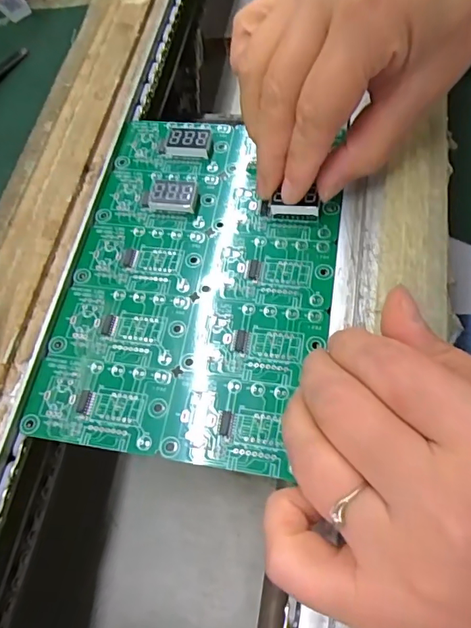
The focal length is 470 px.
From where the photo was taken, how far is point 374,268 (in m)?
0.21

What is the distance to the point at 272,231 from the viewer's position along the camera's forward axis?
233 mm

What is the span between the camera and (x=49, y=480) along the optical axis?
0.23 meters

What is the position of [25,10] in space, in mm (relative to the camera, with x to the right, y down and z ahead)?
(-142, -205, 321)

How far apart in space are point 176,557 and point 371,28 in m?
0.28

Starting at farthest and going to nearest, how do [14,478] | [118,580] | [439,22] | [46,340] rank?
[118,580] → [46,340] → [14,478] → [439,22]

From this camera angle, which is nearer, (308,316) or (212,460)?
(212,460)

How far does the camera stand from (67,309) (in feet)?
0.74

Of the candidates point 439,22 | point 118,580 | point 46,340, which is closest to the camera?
point 439,22

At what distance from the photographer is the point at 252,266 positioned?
0.741 feet

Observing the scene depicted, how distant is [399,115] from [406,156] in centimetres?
3.8

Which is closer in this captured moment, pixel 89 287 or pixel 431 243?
pixel 431 243

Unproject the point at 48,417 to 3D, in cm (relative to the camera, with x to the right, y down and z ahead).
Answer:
(-8.0, 4.5, 20.4)

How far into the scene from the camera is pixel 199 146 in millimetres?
255

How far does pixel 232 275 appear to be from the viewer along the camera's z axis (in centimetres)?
22.5

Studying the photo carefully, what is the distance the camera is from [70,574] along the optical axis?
0.28 meters

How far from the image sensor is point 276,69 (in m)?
0.19

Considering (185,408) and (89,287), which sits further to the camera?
(89,287)

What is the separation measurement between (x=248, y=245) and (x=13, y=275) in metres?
0.11

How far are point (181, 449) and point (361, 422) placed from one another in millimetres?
83

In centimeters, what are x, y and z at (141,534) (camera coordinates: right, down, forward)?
(-5.7, 13.5, 28.9)

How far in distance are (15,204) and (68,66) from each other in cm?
10.5

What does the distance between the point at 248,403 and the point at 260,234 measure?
84 millimetres
